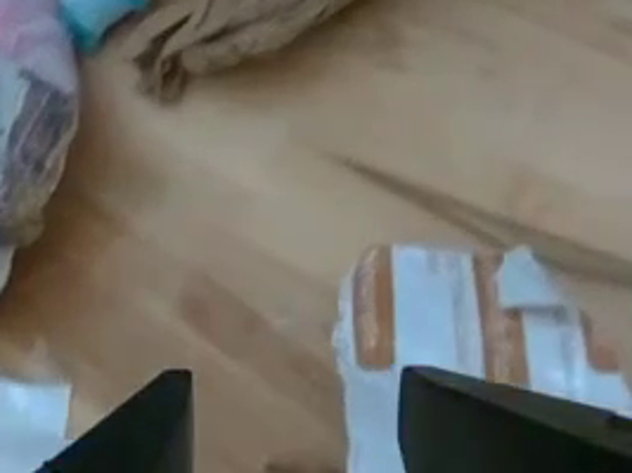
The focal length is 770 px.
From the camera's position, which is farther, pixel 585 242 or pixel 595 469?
pixel 585 242

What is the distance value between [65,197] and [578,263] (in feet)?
0.525

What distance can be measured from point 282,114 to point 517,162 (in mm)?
70

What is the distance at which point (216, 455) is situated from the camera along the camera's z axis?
0.215 m

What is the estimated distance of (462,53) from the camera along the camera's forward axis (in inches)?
8.94

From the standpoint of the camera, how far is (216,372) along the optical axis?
22.2 centimetres

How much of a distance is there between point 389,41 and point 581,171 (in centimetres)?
6.7

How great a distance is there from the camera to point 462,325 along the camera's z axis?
0.632 feet

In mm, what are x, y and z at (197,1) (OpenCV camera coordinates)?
(-37, -72, 234)

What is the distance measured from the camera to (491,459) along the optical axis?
7.7cm

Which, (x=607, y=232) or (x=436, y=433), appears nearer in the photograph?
(x=436, y=433)

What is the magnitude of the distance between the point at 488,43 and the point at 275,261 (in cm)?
8.6

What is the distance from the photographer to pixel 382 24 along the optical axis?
23.6 centimetres

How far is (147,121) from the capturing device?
250mm

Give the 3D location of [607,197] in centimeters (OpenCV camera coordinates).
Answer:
(7.3, -1.0, 20.6)

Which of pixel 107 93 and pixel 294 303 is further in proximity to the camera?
pixel 107 93

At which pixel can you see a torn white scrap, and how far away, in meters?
(467, 341), 0.191 meters

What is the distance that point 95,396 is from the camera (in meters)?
0.230
